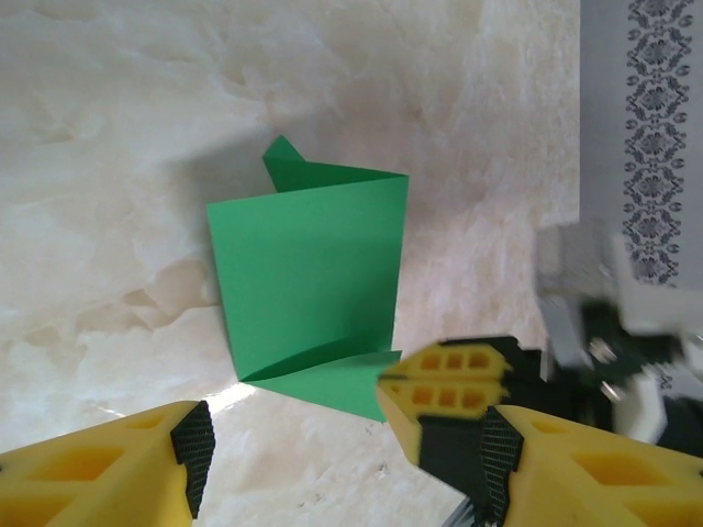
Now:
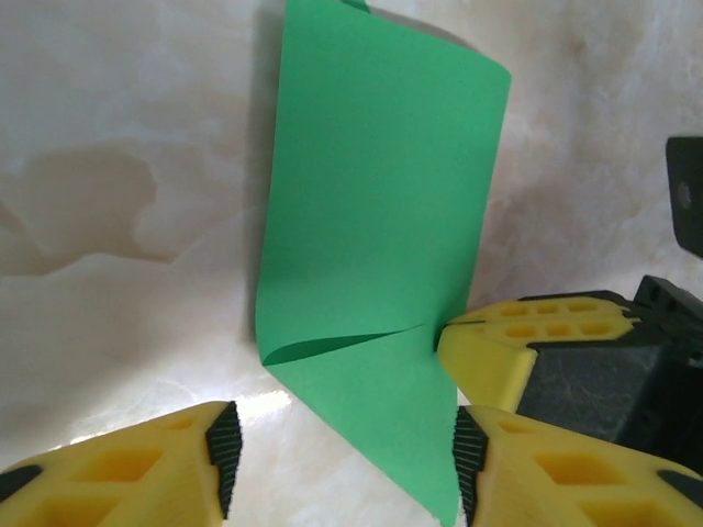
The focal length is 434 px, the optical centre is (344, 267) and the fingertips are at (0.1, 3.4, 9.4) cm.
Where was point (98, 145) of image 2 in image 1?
[182, 258]
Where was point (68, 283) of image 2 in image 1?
[180, 326]
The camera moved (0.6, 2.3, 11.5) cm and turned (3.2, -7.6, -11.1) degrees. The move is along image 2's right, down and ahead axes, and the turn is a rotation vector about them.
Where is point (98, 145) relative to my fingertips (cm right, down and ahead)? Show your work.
In image 1: (182, 258)
Lens distortion: small
With the camera's turn undone = (182, 258) rotated by (-3.2, 7.6, 11.1) degrees = (247, 258)
Parallax in x = 247 - 98 = 149 px
Pixels from centre = 247 - 344 = -97 px
Depth = (focal length × move right - pixels from centre × move ahead) / parallax = (434 × 0.6 - (-97) × 11.5) / 149 = (260.4 - (-1115.5)) / 149 = 1375.9 / 149 = 9.2 cm
Right of the camera = (x - centre x) × depth / focal length = (98 - 344) × 9.2 / 434 = -5.2 cm
Down from the camera = (y - centre y) × depth / focal length = (145 - 267) × 9.2 / 434 = -2.6 cm
Offset = (right, down, depth) - fingertips = (-5.2, -2.6, 9.2) - (0.1, 3.4, 9.4) = (-5.3, -6.0, -0.2) cm
Between the fingers? no
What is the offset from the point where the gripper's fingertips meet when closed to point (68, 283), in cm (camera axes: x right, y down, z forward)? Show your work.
In image 1: (180, 326)
Lens distortion: small
With the camera's turn undone = (180, 326) rotated by (-3.2, 7.6, 11.1) degrees = (232, 322)
Parallax in x = 232 - 68 = 164 px
Pixels from centre = 232 - 344 = -112 px
Depth = (focal length × move right - pixels from centre × move ahead) / parallax = (434 × 0.6 - (-112) × 11.5) / 164 = (260.4 - (-1288)) / 164 = 1548.4 / 164 = 9.4 cm
Right of the camera = (x - centre x) × depth / focal length = (68 - 344) × 9.4 / 434 = -6.0 cm
Down from the camera = (y - centre y) × depth / focal length = (283 - 267) × 9.4 / 434 = 0.3 cm
Offset = (right, down, depth) - fingertips = (-6.0, 0.3, 9.4) - (0.1, 3.4, 9.4) = (-6.1, -3.1, 0.0) cm
Between the fingers? no
